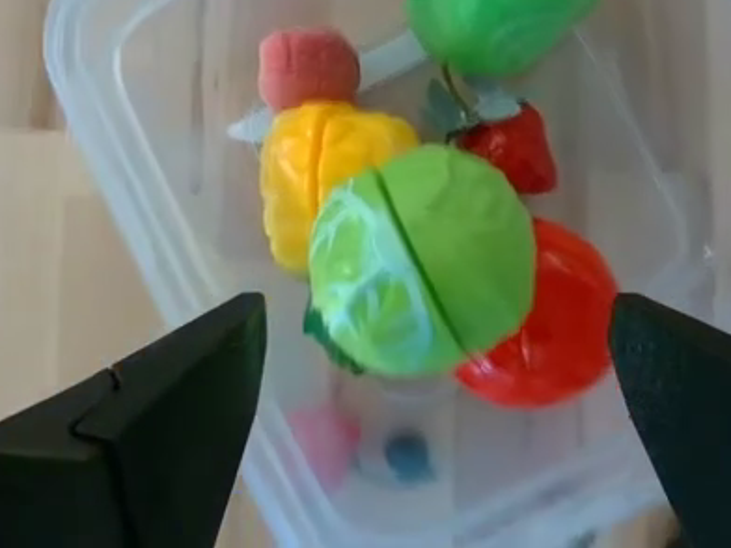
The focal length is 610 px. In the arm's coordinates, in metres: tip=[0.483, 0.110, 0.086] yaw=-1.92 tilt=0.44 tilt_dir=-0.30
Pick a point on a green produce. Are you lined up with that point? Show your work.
Green produce: at (420, 260)
Spot straight below the gripper: (448, 321)
Offset right in the image: about -0.006 m
Offset up in the image: about 0.013 m
Image right, in the arm's axes = (cos(yaw), sin(yaw)) = (cos(-1.92), sin(-1.92)) = (-0.342, -0.940)
Image up, in the arm's axes = (-sin(yaw), cos(yaw)) = (0.940, -0.342)
Move = offset right * image right + offset up * image up = -0.006 * (-0.342, -0.940) + 0.013 * (0.940, -0.342) = (0.014, 0.001) m
Goal = tip + move = (0.483, 0.110) + (0.014, 0.001) = (0.497, 0.111) m
Length of the move = sqrt(0.014^2 + 0.001^2) = 0.014 m
Lined up (within 0.02 m)? 0.014 < 0.02, so yes
